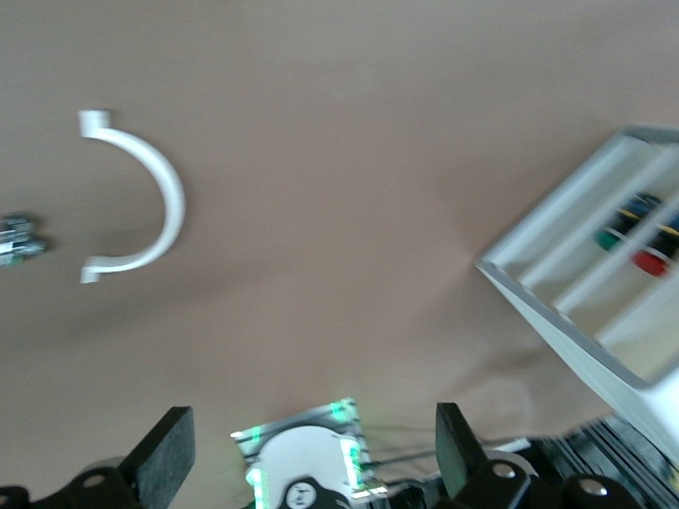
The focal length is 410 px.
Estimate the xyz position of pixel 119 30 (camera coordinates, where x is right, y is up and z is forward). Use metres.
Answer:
(-0.221, 0.226, 0.402)

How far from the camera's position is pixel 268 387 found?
620mm

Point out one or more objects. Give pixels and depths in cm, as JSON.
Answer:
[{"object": "cabinet", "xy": [573, 308], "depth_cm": 45.9}]

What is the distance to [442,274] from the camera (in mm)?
598

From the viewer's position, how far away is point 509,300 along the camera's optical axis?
2.040 feet

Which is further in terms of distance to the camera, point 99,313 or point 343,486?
point 343,486

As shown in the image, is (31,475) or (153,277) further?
(31,475)

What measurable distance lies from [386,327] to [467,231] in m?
0.182

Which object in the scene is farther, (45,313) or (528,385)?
(528,385)

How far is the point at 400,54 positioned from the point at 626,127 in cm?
34.0

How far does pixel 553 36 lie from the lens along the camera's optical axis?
0.487m

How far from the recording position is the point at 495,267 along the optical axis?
1.885 ft

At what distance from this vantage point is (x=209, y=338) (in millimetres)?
565

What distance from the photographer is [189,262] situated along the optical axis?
1.688 feet

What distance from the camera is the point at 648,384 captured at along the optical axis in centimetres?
34.8

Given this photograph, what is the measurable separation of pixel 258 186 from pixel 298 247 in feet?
0.312

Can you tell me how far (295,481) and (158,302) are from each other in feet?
1.061

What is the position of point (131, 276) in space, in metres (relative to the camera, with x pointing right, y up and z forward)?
(-0.262, -0.021, 0.506)
